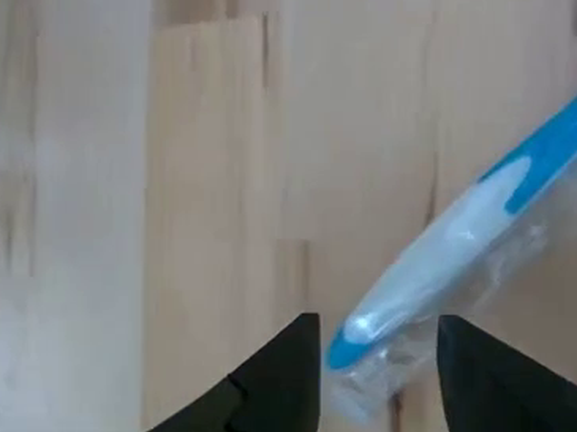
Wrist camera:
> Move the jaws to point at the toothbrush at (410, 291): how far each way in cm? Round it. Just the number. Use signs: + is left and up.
(-1, 0)
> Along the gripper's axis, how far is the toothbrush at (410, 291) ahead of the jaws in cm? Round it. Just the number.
2
